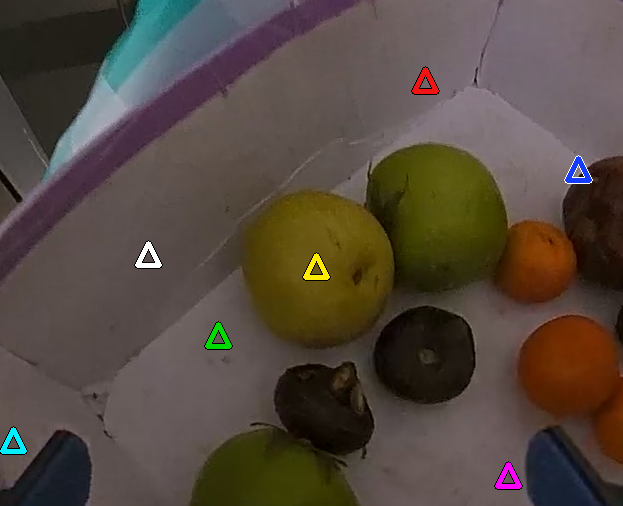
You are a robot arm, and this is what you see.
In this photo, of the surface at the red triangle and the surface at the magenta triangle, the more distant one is the surface at the red triangle.
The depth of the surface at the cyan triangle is 0.123 meters.
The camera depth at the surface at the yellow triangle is 0.190 meters.
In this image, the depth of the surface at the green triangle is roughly 0.235 meters.
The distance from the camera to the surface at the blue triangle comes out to 0.284 meters.
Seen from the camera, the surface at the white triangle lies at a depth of 0.192 meters.
